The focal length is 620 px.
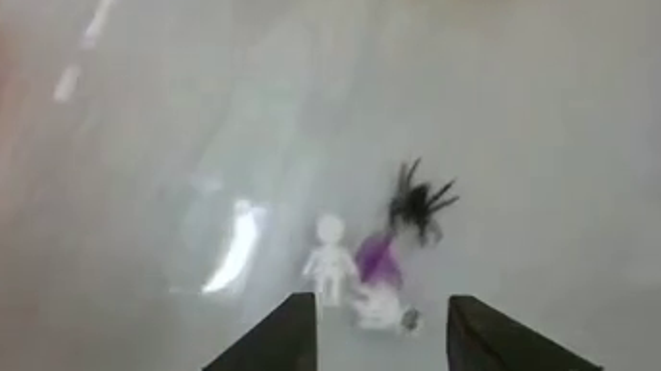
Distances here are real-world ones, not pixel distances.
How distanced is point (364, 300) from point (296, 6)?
0.118 meters

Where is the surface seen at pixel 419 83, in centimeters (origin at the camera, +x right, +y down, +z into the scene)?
(3.7, -4.2, 26.3)

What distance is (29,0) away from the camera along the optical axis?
8.36 inches

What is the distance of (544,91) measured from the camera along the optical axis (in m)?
0.288

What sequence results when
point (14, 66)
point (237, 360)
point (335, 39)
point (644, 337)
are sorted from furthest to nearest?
point (644, 337) > point (335, 39) > point (14, 66) > point (237, 360)

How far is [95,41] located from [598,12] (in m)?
0.233

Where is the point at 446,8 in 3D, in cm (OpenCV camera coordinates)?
(5.0, -7.7, 27.4)

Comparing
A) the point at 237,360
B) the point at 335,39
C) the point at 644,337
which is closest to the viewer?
the point at 237,360

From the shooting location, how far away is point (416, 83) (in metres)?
0.263

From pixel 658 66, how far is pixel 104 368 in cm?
29.3

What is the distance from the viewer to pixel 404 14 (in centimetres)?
26.6

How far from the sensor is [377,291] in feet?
0.794

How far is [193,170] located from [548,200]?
0.158 meters

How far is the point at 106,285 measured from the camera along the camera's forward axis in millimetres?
207

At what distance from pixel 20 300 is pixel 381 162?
140 mm

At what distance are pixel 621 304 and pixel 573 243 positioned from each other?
3.9cm

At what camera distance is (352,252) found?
0.241 m

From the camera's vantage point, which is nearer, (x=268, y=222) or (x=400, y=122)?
(x=268, y=222)

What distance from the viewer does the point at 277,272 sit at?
229 mm

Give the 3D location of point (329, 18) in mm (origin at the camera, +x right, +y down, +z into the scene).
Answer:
(0, -67, 253)

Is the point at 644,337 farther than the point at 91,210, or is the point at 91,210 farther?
the point at 644,337

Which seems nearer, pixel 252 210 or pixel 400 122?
pixel 252 210

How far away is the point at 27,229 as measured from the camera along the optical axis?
20.1cm
